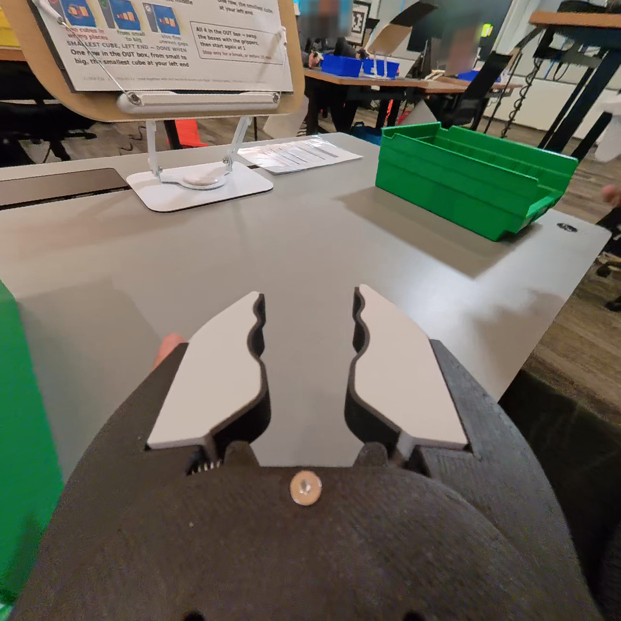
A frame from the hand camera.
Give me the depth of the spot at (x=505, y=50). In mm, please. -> 4801 mm.
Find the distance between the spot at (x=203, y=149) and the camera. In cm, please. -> It's 62.1 cm away.
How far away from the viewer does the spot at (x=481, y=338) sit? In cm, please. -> Roughly 28.0 cm from the viewpoint.
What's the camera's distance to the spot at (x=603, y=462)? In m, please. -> That's 0.251 m.
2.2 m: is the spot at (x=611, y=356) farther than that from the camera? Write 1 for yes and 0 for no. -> 0
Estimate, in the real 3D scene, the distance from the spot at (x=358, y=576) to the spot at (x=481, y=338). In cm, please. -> Approximately 29.9 cm.
